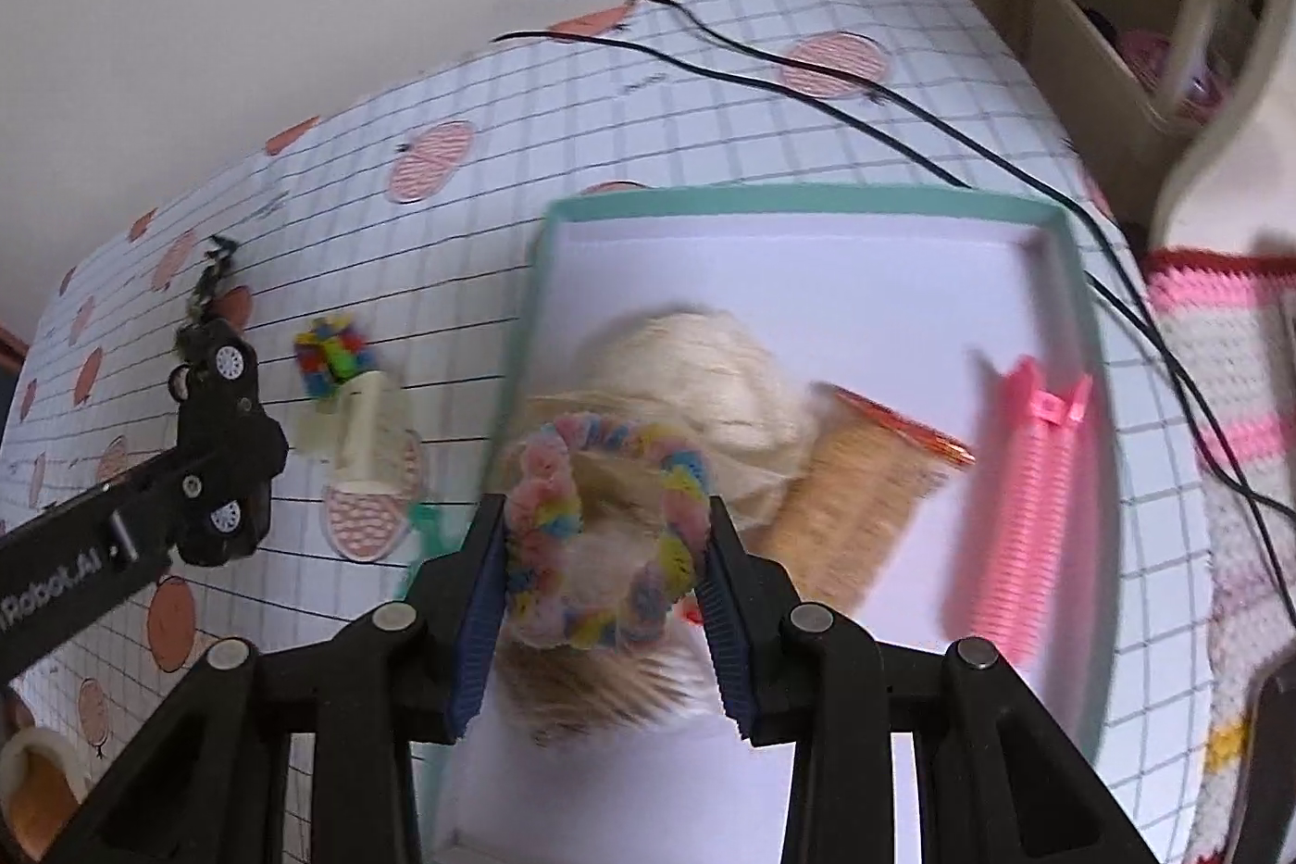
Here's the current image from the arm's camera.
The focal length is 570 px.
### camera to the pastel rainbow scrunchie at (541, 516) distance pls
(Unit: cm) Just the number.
11.0

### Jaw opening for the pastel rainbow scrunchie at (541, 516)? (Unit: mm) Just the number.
40

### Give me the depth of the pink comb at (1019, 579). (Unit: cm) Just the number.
13.6

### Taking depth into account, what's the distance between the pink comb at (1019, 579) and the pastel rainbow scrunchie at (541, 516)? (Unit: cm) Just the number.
15.5

